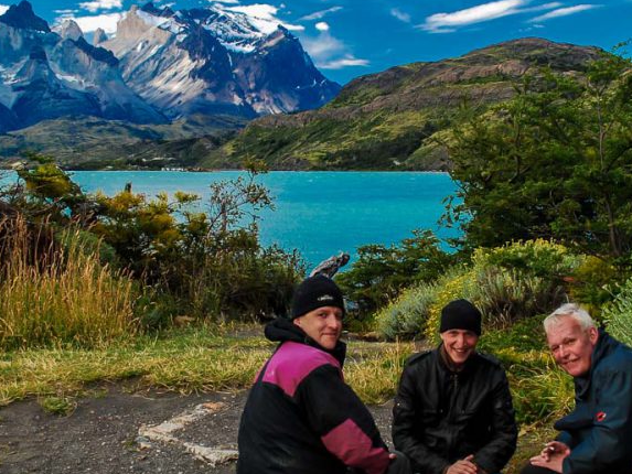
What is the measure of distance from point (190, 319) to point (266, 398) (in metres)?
8.08

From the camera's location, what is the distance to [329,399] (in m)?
3.20

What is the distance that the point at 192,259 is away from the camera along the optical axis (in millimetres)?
13419

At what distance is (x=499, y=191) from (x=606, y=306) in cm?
592

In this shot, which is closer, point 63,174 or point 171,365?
point 171,365

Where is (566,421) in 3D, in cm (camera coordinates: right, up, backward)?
(132, -98, -380)

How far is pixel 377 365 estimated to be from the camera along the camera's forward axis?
24.6 ft

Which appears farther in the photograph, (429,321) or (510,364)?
(429,321)

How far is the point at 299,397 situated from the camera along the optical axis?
3.26m

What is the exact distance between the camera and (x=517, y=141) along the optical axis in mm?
14702

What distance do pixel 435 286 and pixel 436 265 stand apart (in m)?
2.32

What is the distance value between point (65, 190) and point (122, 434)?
26.5 feet

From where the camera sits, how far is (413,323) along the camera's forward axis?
11.3 metres

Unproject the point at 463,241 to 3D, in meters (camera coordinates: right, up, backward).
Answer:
(3.00, -0.10, -14.72)

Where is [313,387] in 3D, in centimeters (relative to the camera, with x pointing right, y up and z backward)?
(-1, -67, -322)

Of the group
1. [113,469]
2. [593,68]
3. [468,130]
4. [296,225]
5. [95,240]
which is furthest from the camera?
[296,225]

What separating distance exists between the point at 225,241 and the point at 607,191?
782 centimetres

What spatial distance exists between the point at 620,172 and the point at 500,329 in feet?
7.63

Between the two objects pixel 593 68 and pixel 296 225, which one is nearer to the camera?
pixel 593 68

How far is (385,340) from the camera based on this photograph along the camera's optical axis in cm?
1184

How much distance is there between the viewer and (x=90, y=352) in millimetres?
7943

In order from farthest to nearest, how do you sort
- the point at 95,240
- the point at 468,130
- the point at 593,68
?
the point at 468,130
the point at 95,240
the point at 593,68

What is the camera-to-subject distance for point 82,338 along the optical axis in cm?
861
